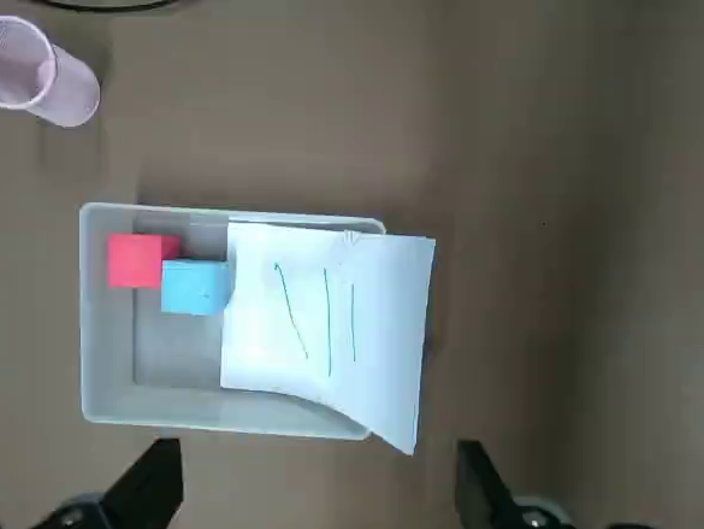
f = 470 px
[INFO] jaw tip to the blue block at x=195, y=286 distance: 42.1 centimeters
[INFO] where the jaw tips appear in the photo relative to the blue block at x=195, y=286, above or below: below
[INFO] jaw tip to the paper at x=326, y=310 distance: 44.4 centimeters
